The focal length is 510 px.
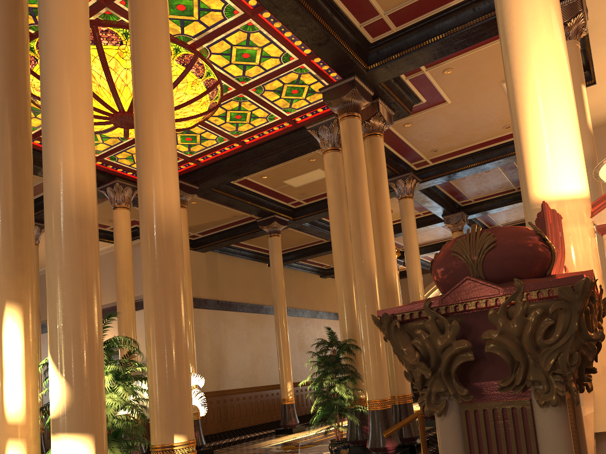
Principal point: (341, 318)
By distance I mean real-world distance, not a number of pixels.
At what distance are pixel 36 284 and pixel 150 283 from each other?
33.0 feet

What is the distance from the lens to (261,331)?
1907 centimetres

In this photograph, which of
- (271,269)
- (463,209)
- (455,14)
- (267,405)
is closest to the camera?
(455,14)

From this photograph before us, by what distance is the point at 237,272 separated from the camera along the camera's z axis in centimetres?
1837

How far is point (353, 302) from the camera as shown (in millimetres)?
8924

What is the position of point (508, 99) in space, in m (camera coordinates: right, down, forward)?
(0.95, -1.29, 3.01)

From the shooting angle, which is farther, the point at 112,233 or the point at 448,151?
the point at 112,233

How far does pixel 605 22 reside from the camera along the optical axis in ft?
26.2

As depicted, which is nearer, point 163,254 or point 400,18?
point 163,254

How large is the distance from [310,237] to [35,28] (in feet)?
37.9

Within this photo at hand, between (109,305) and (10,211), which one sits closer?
(10,211)

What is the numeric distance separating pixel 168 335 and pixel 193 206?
1009 cm

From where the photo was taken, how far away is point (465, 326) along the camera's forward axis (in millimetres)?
1130

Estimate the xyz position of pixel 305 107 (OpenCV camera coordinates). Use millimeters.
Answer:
(-744, -3798, 9238)

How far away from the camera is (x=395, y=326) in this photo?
1164 millimetres

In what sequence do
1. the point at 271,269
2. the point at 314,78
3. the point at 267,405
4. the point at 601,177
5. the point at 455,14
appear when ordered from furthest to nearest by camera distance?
the point at 267,405 > the point at 271,269 > the point at 314,78 > the point at 455,14 > the point at 601,177

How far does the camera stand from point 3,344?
3.94 metres

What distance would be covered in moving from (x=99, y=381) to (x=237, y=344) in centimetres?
1434

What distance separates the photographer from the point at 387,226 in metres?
8.63

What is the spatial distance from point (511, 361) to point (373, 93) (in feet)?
27.2

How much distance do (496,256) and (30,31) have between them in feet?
26.0

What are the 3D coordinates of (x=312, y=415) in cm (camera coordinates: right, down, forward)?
(-114, 374, 1987)

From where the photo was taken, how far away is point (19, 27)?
4355 mm
